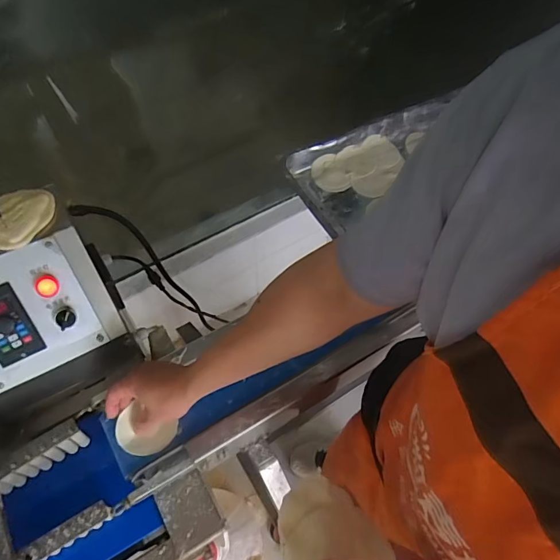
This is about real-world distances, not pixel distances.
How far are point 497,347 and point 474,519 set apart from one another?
0.153 metres

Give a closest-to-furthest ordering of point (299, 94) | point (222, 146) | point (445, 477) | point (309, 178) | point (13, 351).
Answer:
point (445, 477), point (13, 351), point (309, 178), point (299, 94), point (222, 146)

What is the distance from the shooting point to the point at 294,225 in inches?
53.36

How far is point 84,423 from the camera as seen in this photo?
0.612 metres

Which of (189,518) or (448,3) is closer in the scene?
(189,518)

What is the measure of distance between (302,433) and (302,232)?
0.650 meters

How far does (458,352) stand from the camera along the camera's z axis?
0.284 metres

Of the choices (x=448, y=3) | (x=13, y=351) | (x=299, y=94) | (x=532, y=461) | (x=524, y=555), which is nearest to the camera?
(x=532, y=461)

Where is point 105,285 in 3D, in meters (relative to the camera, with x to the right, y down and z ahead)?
(-0.253, 0.009, 0.593)

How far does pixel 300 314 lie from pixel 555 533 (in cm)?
27.8

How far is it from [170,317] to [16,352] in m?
0.667

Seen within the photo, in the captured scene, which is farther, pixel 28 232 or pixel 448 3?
pixel 448 3

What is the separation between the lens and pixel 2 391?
54.3 cm

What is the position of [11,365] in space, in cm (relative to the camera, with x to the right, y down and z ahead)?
(-35.9, 11.5, 53.9)

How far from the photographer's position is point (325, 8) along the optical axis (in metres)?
0.925

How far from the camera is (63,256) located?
55.6cm

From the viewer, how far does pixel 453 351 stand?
288 millimetres

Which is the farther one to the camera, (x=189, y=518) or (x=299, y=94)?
(x=299, y=94)

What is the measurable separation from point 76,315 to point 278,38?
0.796 m

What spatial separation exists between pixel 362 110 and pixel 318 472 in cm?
111.0

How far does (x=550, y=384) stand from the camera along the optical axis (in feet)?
0.736

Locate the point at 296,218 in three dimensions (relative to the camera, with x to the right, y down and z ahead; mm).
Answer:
(50, -196, 1343)

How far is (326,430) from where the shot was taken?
51.99 inches
